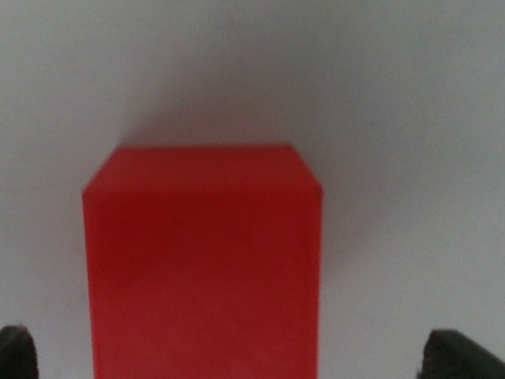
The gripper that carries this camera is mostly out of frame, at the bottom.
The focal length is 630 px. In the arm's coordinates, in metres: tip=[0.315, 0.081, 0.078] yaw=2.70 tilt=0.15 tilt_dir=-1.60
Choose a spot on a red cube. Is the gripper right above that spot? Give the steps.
Red cube: pixel (204, 276)
Going straight down, the gripper lands at: (230, 322)
Offset right in the image ≈ -0.006 m
Offset up in the image ≈ 0.010 m
Image right, in the arm's axes = (cos(yaw), sin(yaw)) = (cos(2.70), sin(2.70)) = (-0.904, 0.427)
Image up, in the arm's axes = (-sin(yaw), cos(yaw)) = (-0.427, -0.904)
Move = offset right * image right + offset up * image up = -0.006 * (-0.904, 0.427) + 0.010 * (-0.427, -0.904) = (0.001, -0.012) m
Goal = tip + move = (0.315, 0.081) + (0.001, -0.012) = (0.316, 0.069) m
Distance to move = sqrt(0.001^2 + (-0.012)^2) = 0.012 m
Lined up (within 0.02 m)? 0.012 < 0.02, so yes
